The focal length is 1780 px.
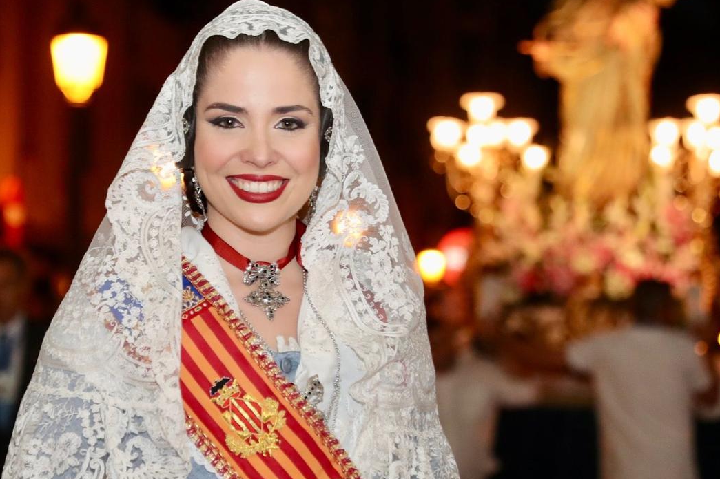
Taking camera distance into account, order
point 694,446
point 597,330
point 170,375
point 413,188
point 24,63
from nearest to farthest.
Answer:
point 170,375, point 694,446, point 597,330, point 24,63, point 413,188

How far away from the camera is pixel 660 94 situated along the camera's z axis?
49.8m

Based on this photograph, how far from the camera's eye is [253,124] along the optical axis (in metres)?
2.87

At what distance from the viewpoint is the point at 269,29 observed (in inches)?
114

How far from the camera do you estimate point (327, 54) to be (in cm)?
291

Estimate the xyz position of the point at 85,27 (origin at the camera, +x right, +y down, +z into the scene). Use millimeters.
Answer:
(-1808, -1398, 11721)

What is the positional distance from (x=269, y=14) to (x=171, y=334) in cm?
56

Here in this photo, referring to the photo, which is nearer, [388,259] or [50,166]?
[388,259]

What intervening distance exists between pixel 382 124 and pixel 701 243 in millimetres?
40267

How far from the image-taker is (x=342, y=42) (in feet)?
45.3

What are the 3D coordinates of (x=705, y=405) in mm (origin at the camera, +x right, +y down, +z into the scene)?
(1838, 887, 9551)

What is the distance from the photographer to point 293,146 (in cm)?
289

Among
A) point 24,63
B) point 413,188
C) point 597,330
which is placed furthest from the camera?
point 413,188

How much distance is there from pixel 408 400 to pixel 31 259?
23.2m

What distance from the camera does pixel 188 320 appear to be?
9.19ft

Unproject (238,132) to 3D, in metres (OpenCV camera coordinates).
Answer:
(-0.20, -0.17, 2.88)

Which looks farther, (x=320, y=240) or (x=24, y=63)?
(x=24, y=63)

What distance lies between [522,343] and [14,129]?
50.6 feet

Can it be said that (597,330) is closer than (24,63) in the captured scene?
Yes

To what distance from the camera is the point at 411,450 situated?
2.94 metres

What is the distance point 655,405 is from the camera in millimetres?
9103

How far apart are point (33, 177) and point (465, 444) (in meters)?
17.7

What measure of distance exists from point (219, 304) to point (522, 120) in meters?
15.9
